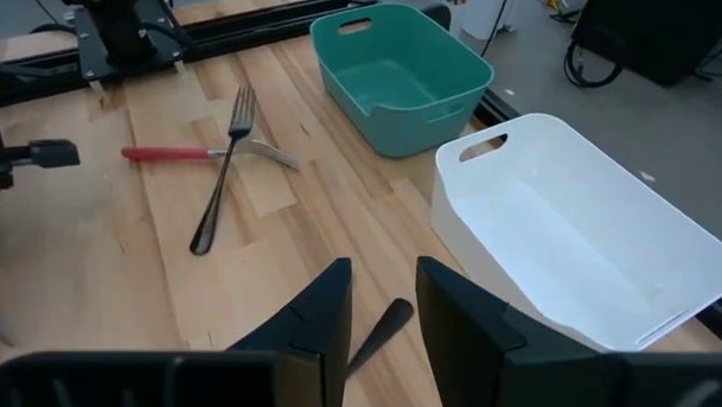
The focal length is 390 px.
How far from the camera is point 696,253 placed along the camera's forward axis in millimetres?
285

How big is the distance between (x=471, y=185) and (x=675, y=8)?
82.43 inches

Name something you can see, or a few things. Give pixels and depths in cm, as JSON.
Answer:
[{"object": "dark handle", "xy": [376, 334], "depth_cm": 30.4}]

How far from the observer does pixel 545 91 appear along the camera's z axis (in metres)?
1.922

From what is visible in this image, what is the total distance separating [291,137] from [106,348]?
0.273 metres

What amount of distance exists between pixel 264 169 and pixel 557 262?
30.3cm

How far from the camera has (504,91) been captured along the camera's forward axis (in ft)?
6.290

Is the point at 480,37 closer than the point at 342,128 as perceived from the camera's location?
No

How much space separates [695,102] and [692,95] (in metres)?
0.066

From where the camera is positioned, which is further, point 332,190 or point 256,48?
point 256,48

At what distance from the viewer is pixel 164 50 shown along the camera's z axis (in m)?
0.513

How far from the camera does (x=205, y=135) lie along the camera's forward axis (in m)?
0.445

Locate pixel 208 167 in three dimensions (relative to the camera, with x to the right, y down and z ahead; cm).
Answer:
(-16.6, -3.9, 41.2)

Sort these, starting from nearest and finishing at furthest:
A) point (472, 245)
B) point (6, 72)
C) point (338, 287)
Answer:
point (338, 287) → point (472, 245) → point (6, 72)

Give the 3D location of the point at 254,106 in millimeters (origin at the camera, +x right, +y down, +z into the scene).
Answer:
(-134, -122, 481)

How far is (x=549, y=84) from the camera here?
6.425 feet

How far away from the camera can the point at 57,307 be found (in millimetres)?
307

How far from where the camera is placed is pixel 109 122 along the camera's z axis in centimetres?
45.3
